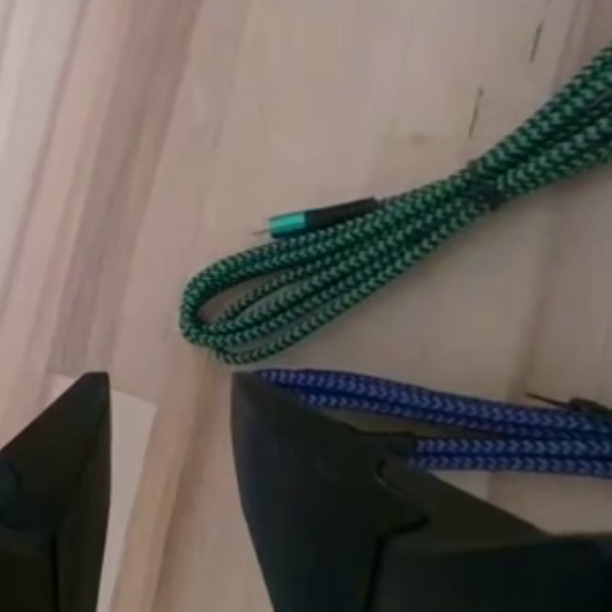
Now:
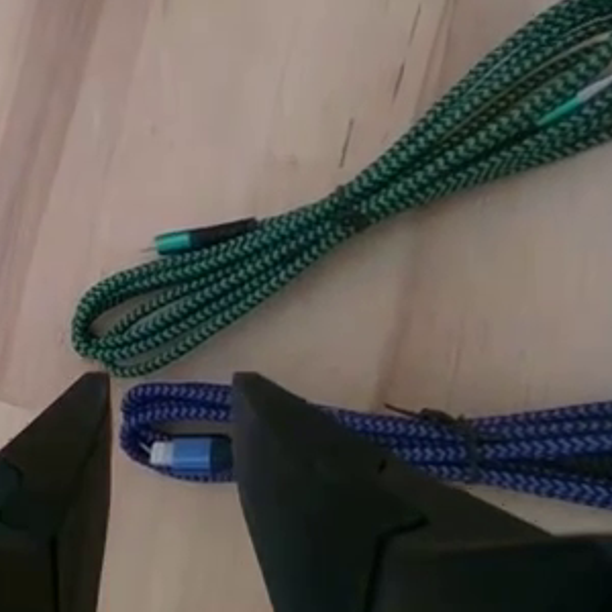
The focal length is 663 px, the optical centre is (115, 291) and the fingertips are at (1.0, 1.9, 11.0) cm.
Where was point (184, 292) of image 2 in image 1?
[299, 276]
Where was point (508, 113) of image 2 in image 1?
out of view
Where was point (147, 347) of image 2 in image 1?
[261, 333]
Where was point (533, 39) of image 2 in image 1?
out of view
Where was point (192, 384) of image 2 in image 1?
[310, 370]
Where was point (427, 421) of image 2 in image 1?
[577, 411]
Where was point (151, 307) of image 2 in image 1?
[264, 291]
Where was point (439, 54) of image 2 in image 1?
[585, 13]
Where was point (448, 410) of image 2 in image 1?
[600, 400]
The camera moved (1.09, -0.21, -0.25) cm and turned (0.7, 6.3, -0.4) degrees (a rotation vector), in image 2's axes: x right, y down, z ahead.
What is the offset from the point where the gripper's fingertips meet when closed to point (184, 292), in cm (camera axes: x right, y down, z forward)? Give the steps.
Match in image 1: (299, 276)
Lens distortion: small
Corrected for the turn = (299, 276) rotated by (-0.7, -6.3, 0.4) degrees = (223, 285)
Parallax in x = 223 - 184 = 39 px
Pixels from centre = 223 - 115 = 108 px
Depth = (focal length * move right - pixels from centre * move ahead) / parallax = (663 * 1.09 - 108 * (-0.25)) / 39 = (722.67 - (-27)) / 39 = 749.67 / 39 = 19.2 cm
Right of the camera = (x - centre x) * depth / focal length = (184 - 115) * 19.2 / 663 = 2.0 cm
Down from the camera = (y - centre y) * depth / focal length = (292 - 291) * 19.2 / 663 = 0.0 cm
Offset = (right, down, depth) - fingertips = (2.0, 0.0, 19.2) - (1.0, 1.9, 11.0) = (1.0, -1.9, 8.2) cm
Between the fingers? no
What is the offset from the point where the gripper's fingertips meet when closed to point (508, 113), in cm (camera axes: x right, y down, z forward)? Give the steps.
Match in image 1: out of view, so can't triangulate
Estimated depth ~ 15.2 cm
Right of the camera = (x - centre x) * depth / focal length = (508 - 115) * 15.2 / 663 = 9.0 cm
Down from the camera = (y - centre y) * depth / focal length = (113 - 291) * 15.2 / 663 = -4.1 cm
Offset = (right, down, depth) - fingertips = (9.0, -4.1, 15.2) - (1.0, 1.9, 11.0) = (8.0, -6.0, 4.2) cm
Between the fingers? no
